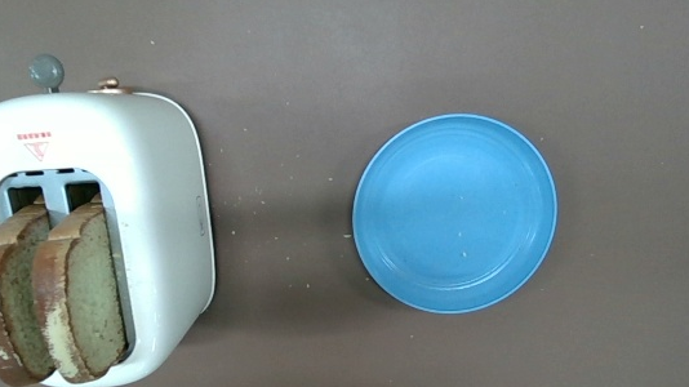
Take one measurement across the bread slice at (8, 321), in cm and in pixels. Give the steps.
True size: about 10.4 cm
Edges: (5, 220), (11, 384)
Size in the image = sqrt((11 - 5)^2 + (384 - 220)^2) = 164 px
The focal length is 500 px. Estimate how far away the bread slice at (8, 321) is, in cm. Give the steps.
Distance = focal length * true size / size in the image = 500 * 10.4 / 164 = 31.7 cm
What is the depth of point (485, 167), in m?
0.489
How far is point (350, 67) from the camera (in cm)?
47.6
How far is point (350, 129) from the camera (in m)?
0.489
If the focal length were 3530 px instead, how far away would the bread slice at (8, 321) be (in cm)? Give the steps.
Distance = focal length * true size / size in the image = 3530 * 10.4 / 164 = 223.9 cm
